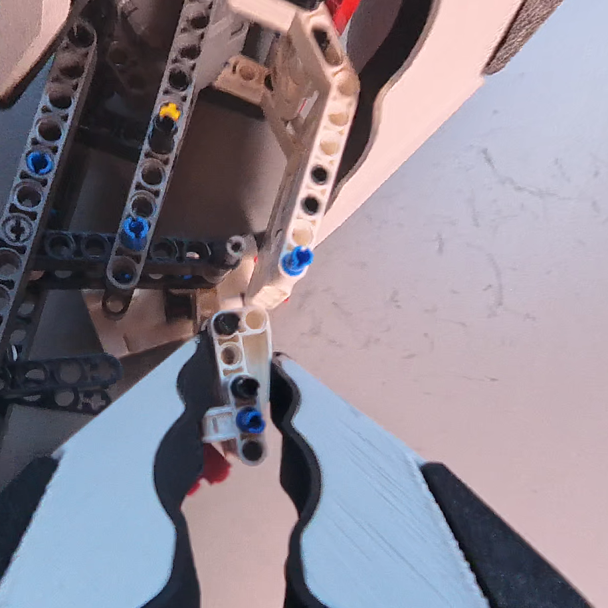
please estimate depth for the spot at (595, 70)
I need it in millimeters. About 247 millimeters from the camera.
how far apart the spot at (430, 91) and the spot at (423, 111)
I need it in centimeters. Somewhere around 0.5 centimeters.
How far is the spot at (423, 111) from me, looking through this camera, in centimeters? Depth: 15.0 centimeters.
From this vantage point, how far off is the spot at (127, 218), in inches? Looks like 4.8 inches.
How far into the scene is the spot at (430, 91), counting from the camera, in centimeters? Looks like 14.7 centimeters.
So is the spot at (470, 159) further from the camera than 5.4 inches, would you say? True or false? true
